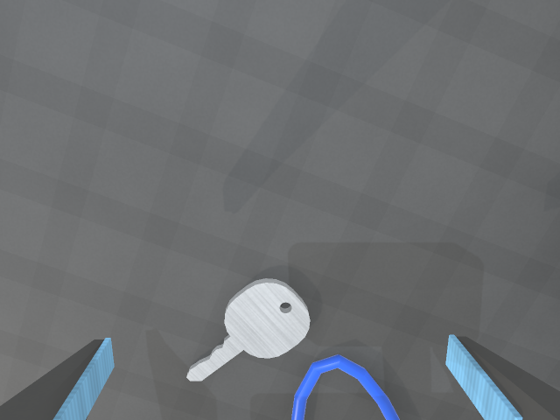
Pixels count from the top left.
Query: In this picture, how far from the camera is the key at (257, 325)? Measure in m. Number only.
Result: 0.139
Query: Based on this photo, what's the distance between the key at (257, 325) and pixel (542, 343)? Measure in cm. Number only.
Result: 9.8
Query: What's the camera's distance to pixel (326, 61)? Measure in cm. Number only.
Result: 11.9
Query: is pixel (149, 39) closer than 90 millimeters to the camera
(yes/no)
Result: no
